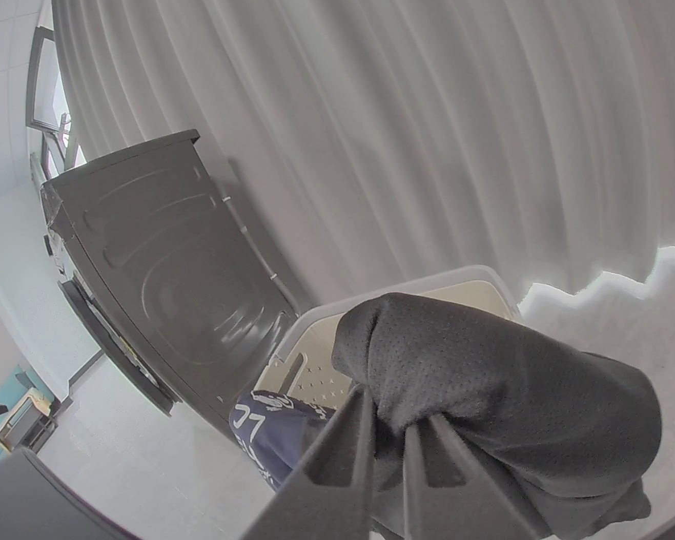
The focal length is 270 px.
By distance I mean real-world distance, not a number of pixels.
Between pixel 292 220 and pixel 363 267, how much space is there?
27.6 centimetres

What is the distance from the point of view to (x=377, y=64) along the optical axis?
19.55 inches

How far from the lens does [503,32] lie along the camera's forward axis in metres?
0.341

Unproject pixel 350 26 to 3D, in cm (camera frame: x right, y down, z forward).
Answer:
(0.7, -53.7, 45.3)

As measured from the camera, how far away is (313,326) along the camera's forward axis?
1.721 feet

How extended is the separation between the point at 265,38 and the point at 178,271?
2.061ft

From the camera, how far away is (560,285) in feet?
1.903

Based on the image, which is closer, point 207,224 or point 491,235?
point 491,235

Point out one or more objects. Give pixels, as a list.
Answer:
- black garment [505,385]

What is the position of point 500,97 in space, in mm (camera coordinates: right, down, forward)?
(345, -375, 437)

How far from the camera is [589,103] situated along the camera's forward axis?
33.4 cm

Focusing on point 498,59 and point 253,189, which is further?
point 253,189

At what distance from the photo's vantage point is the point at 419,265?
758 mm

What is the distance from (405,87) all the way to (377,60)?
9.2 centimetres

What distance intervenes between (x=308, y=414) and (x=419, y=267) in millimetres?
539

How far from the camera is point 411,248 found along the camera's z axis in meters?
0.749

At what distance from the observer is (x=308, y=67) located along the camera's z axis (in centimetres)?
60.6
